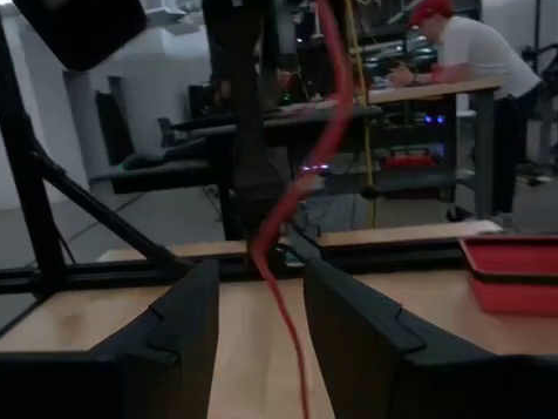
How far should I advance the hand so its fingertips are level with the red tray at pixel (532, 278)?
235 millimetres
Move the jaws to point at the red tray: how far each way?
Right 300 millimetres / down 143 millimetres
